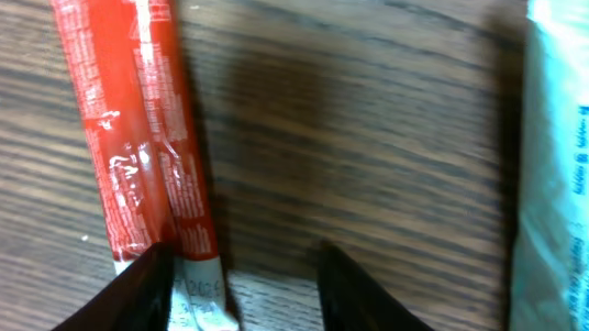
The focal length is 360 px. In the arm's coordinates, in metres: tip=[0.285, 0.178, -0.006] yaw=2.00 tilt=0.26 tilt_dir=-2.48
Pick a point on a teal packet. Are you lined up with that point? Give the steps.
Teal packet: at (558, 266)
Where the gripper would land: (250, 254)
Gap right in the picture ≈ 0.064 m
Gap up in the picture ≈ 0.011 m, after correcting for the viewing angle (in raw pixels, the point is below the landing spot)
Picture right, in the arm's axes = (cos(yaw), sin(yaw)) = (cos(2.00), sin(2.00)) = (-0.416, 0.909)
Picture up, in the arm's axes = (-sin(yaw), cos(yaw)) = (-0.909, -0.416)
Move = gap right * picture right + gap up * picture up = 0.064 * (-0.416, 0.909) + 0.011 * (-0.909, -0.416) = (-0.037, 0.054) m
New position = tip + move = (0.285, 0.178) + (-0.037, 0.054) = (0.248, 0.232) m
Distance to move = sqrt((-0.037)^2 + 0.054^2) = 0.065 m
Lined up (within 0.02 m)? 0.065 >= 0.02, so no
